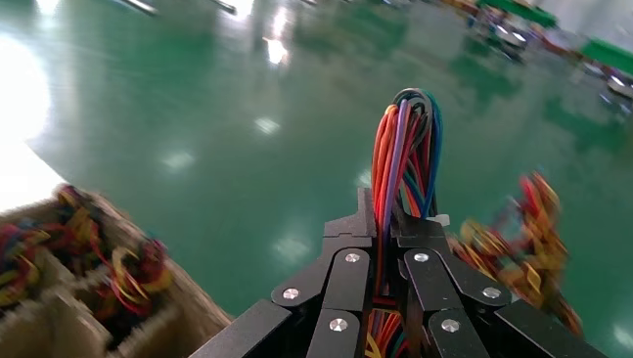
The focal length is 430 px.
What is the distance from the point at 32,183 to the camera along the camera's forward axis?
2.745 ft

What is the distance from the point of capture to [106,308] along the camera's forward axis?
1.428 feet

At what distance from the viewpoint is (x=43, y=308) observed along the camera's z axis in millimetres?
403

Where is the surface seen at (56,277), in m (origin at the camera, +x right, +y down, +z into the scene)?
(-0.253, 0.097, 0.432)

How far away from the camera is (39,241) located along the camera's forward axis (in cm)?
44.0

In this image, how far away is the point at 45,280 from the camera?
43.4 cm

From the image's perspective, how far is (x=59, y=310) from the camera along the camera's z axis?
411mm

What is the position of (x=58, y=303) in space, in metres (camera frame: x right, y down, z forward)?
(-0.239, 0.116, 0.409)

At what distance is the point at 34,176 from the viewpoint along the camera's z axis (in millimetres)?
852

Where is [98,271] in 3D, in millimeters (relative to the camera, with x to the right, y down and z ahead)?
(-221, 95, 448)

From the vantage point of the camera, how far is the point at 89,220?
1.544 ft

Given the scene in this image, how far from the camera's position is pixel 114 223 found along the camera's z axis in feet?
1.553
